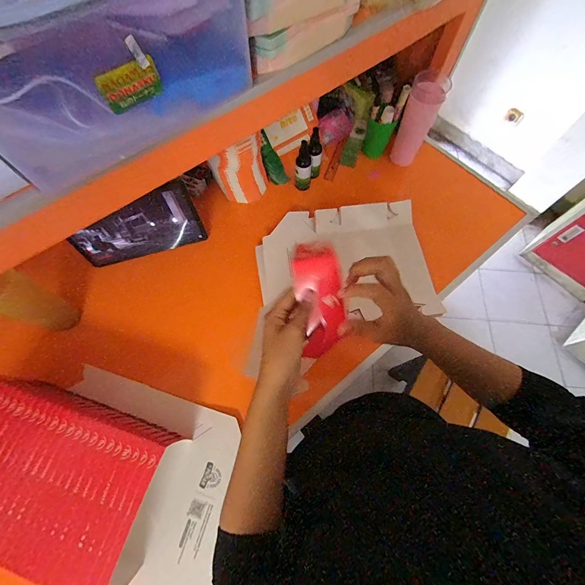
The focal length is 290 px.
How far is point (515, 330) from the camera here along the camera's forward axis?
1424 millimetres

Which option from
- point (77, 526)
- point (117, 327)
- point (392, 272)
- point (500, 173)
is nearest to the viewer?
point (392, 272)

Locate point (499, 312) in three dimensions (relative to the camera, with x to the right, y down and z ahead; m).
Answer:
(1.036, 0.098, 1.447)

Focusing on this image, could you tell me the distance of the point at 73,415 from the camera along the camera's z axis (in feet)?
1.345

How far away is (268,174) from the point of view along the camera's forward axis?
2.348 feet

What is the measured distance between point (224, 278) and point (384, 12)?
23.51 inches

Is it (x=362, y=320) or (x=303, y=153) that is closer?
(x=362, y=320)

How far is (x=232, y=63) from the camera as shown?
322 millimetres

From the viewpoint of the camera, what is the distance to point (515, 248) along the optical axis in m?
1.588

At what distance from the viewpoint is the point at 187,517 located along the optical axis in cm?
45.7

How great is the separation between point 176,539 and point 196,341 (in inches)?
15.65

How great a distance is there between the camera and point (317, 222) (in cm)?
65.6

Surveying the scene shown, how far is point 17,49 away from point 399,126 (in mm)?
679

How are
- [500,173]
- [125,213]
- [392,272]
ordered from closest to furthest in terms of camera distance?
[392,272]
[125,213]
[500,173]

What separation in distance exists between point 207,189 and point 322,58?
0.391 metres

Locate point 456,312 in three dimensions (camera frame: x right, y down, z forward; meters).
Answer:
(0.877, 0.107, 1.547)

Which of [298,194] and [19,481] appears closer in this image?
[19,481]

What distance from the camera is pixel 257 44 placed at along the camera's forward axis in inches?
13.32

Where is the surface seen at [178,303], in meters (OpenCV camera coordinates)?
(-0.287, 0.028, 0.723)

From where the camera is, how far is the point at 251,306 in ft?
2.579

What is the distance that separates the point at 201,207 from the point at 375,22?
49.0cm

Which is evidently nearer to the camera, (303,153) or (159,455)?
(159,455)

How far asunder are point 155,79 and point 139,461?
45.0 centimetres
